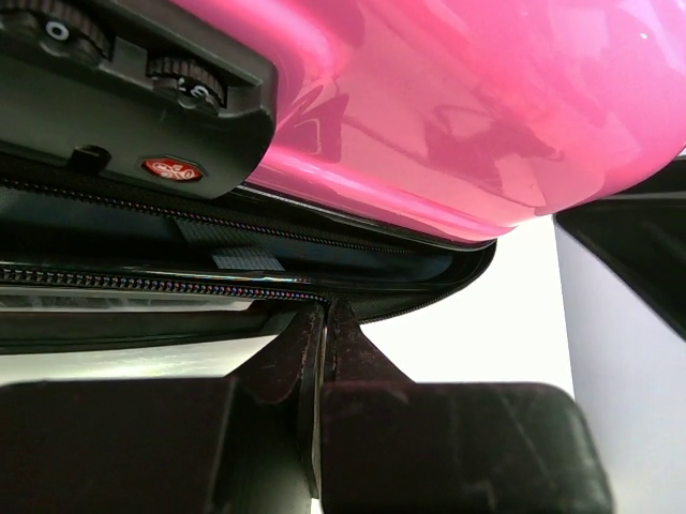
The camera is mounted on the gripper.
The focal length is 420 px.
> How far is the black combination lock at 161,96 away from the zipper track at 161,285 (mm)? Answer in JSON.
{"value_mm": 64}
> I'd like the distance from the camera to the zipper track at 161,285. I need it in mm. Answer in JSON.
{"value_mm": 113}
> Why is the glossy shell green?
It isn't green; it's pink.
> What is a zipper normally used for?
It is used to fasten an opening closed and to open it again.
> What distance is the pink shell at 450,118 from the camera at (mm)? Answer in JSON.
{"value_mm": 99}
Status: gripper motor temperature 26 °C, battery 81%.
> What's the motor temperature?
26 °C
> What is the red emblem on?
The combination lock
